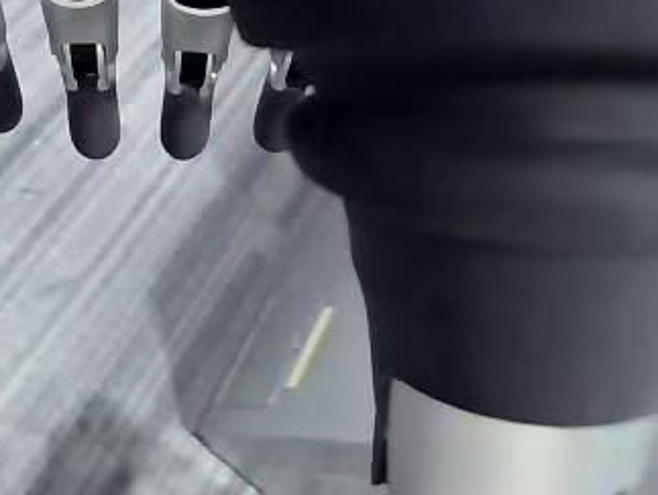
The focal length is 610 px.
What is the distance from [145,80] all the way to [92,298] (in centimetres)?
25.4

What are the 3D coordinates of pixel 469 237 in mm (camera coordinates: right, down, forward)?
(17, -1, 84)

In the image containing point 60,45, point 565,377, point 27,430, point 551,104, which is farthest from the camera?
point 27,430

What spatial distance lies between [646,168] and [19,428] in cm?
57.1

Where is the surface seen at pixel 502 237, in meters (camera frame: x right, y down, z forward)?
(0.021, -0.001, 0.080)

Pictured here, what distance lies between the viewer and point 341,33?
6.9cm

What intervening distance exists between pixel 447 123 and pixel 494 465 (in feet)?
0.222

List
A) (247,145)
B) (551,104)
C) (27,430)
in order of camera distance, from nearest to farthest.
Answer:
(551,104), (27,430), (247,145)

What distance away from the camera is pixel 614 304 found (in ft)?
0.289

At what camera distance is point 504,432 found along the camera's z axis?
109mm

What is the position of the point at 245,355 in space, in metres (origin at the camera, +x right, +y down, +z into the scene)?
(-0.093, 0.118, 0.665)

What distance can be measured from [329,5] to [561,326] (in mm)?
54

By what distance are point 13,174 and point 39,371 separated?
0.639 ft

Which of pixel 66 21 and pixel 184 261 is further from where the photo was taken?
pixel 184 261

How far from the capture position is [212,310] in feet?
2.142

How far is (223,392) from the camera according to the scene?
0.642 meters

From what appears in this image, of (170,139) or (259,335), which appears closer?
(170,139)

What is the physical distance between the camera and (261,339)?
67.8 centimetres

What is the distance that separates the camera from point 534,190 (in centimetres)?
7.5

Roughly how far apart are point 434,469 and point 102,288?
1.734 feet

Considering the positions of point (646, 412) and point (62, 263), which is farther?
point (62, 263)

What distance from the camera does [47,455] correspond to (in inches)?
20.78

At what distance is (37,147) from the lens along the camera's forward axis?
57.8 cm
